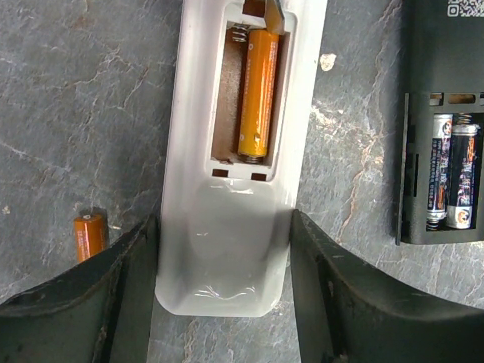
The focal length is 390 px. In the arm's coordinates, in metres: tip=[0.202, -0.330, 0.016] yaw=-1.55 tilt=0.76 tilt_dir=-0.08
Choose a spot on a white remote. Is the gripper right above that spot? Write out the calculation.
White remote: at (194, 133)
Spot straight below the gripper: (224, 225)
Gap right in the image ≈ -0.010 m
Gap up in the image ≈ 0.035 m
Image right, in the arm's axes = (cos(yaw), sin(yaw)) = (cos(-1.55), sin(-1.55)) = (0.021, -1.000)
Image up, in the arm's axes = (-sin(yaw), cos(yaw)) = (1.000, 0.021)
Move = gap right × image right + gap up × image up = -0.010 × (0.021, -1.000) + 0.035 × (1.000, 0.021) = (0.035, 0.011) m
New position = tip + move = (0.202, -0.330) + (0.035, 0.011) = (0.237, -0.319) m
Length of the move = √(0.035² + 0.011²) = 0.037 m
Lined up (within 0.02 m)? 0.037 ≥ 0.02, so no
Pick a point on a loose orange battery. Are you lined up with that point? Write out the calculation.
Loose orange battery: at (89, 236)
Spot straight below the gripper: (224, 225)
Gap right in the image ≈ -0.050 m
Gap up in the image ≈ -0.002 m
Image right, in the arm's axes = (cos(yaw), sin(yaw)) = (cos(-1.55), sin(-1.55)) = (0.021, -1.000)
Image up, in the arm's axes = (-sin(yaw), cos(yaw)) = (1.000, 0.021)
Move = gap right × image right + gap up × image up = -0.050 × (0.021, -1.000) + (-0.002) × (1.000, 0.021) = (-0.003, 0.050) m
New position = tip + move = (0.202, -0.330) + (-0.003, 0.050) = (0.199, -0.280) m
Length of the move = √((-0.003)² + 0.050²) = 0.050 m
Lined up (within 0.02 m)? 0.050 ≥ 0.02, so no
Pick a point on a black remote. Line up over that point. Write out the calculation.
Black remote: at (465, 33)
Spot straight below the gripper: (224, 225)
Gap right in the image ≈ 0.088 m
Gap up in the image ≈ 0.071 m
Image right, in the arm's axes = (cos(yaw), sin(yaw)) = (cos(-1.55), sin(-1.55)) = (0.021, -1.000)
Image up, in the arm's axes = (-sin(yaw), cos(yaw)) = (1.000, 0.021)
Move = gap right × image right + gap up × image up = 0.088 × (0.021, -1.000) + 0.071 × (1.000, 0.021) = (0.073, -0.087) m
New position = tip + move = (0.202, -0.330) + (0.073, -0.087) = (0.275, -0.417) m
Length of the move = √(0.073² + (-0.087)²) = 0.114 m
Lined up before moving (within 0.02 m)? 0.114 ≥ 0.02, so no
